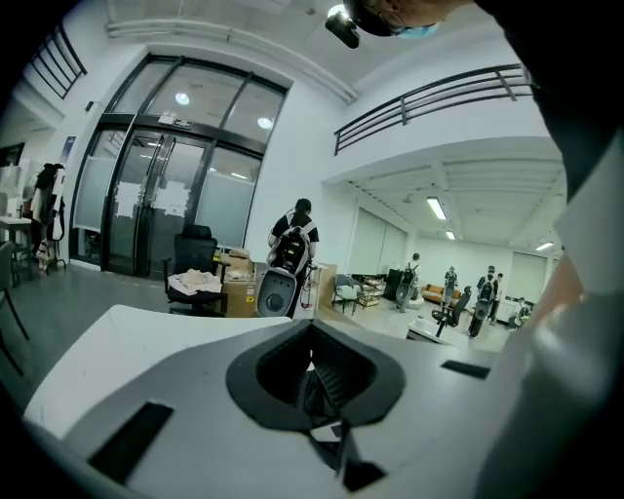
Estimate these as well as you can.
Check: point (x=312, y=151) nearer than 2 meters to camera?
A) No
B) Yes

A

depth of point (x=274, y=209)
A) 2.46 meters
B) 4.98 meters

A

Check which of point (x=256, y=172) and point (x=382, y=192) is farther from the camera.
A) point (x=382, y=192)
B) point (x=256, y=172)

A

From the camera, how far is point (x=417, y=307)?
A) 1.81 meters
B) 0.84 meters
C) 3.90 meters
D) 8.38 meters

C

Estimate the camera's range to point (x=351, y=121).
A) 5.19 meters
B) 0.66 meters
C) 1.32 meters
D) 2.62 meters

D

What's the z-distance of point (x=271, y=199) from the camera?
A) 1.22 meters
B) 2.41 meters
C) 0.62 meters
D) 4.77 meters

B

